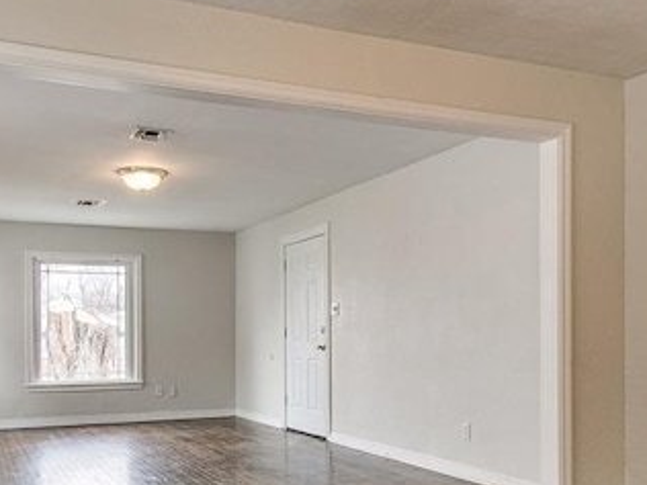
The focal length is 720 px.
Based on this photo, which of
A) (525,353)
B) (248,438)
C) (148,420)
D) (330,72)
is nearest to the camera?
(330,72)

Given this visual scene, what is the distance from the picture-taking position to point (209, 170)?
6037mm

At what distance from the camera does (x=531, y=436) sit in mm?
4689

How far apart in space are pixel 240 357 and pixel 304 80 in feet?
21.1

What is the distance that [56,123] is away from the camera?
15.1 ft

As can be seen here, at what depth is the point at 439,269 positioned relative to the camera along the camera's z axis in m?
5.70

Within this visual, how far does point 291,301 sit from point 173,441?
2.03 meters

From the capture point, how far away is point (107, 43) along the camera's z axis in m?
3.00

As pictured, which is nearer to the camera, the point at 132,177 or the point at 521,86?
the point at 521,86

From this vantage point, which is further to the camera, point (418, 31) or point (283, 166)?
point (283, 166)

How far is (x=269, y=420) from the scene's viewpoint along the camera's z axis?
27.6 feet

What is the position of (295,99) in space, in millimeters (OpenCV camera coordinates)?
(-132, -634, 3364)

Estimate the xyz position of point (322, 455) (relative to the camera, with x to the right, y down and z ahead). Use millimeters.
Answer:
(-11, 1892, 6260)

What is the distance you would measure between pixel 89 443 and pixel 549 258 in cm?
493

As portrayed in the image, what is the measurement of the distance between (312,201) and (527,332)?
3274mm

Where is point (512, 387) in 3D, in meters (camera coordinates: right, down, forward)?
(1.26, 0.98, 4.86)

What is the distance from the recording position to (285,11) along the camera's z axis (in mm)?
3304

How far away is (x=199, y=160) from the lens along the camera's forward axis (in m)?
5.68

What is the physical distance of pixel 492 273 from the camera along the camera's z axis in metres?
5.14

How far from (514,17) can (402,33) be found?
0.50 meters

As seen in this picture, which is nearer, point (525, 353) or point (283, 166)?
point (525, 353)

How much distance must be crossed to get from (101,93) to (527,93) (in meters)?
2.29

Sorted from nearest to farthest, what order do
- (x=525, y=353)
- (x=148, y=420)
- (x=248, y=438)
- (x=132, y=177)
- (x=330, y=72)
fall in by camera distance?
(x=330, y=72) → (x=525, y=353) → (x=132, y=177) → (x=248, y=438) → (x=148, y=420)
